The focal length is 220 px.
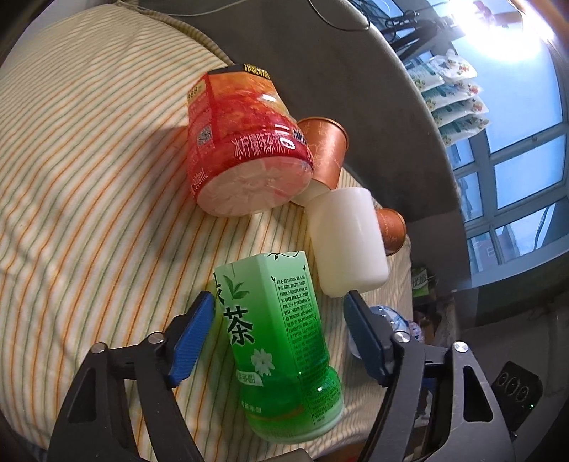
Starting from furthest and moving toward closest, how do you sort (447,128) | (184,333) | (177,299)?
(447,128) > (177,299) > (184,333)

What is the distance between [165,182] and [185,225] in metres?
0.035

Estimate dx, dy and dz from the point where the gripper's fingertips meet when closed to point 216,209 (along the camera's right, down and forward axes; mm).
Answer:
(-42, -53, 10)

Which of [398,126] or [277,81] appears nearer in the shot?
[277,81]

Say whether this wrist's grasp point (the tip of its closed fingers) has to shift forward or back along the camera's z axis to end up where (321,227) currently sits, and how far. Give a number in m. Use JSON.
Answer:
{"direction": "forward", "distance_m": 0.067}

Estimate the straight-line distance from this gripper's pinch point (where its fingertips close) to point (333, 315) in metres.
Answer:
0.115

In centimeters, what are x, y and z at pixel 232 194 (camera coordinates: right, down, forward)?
(-3.0, -2.5, 13.0)

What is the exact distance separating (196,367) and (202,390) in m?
0.017

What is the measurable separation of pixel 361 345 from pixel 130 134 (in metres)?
0.200

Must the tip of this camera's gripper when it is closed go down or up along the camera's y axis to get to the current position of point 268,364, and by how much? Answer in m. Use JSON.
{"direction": "down", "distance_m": 0.030}

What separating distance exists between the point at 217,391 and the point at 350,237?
0.159 meters

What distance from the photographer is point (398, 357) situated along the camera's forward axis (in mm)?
63

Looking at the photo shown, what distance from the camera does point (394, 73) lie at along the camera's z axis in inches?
9.30

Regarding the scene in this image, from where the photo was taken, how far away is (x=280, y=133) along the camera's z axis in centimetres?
11.1

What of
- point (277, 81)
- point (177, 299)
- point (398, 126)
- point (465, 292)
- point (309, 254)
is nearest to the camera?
point (177, 299)

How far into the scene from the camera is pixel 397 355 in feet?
0.209

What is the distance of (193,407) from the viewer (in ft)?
0.329

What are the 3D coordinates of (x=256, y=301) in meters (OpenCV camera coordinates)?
(-0.012, 0.032, 0.105)

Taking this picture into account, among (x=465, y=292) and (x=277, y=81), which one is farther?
(x=465, y=292)

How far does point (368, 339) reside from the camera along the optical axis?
0.255ft

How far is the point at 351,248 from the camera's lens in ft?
0.589

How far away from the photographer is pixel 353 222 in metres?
0.184

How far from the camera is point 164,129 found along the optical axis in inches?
5.79

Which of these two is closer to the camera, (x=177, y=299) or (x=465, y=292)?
(x=177, y=299)

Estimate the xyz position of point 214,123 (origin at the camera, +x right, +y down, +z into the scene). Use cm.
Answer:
(-3.7, -6.4, 10.8)

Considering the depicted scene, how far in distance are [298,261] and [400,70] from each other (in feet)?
1.134

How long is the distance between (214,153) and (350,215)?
0.416 feet
